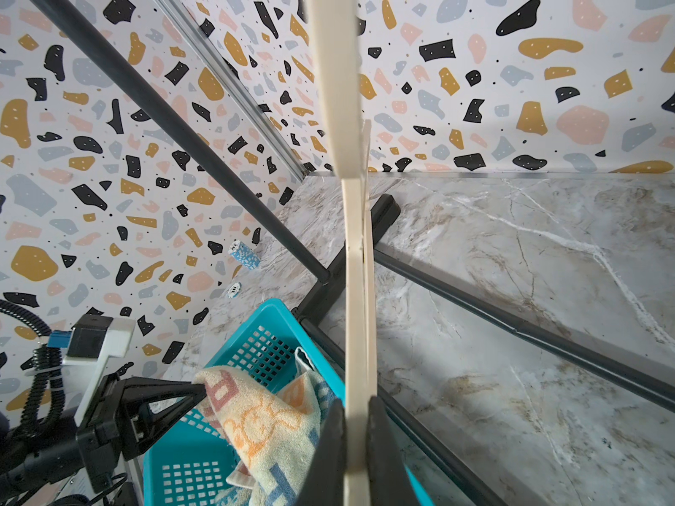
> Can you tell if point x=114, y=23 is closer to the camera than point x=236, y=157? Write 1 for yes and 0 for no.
1
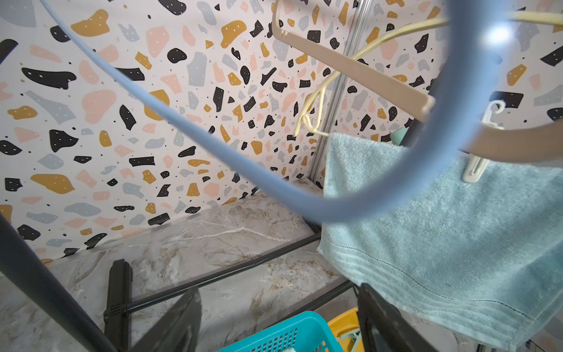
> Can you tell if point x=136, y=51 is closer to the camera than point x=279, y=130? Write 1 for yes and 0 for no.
1
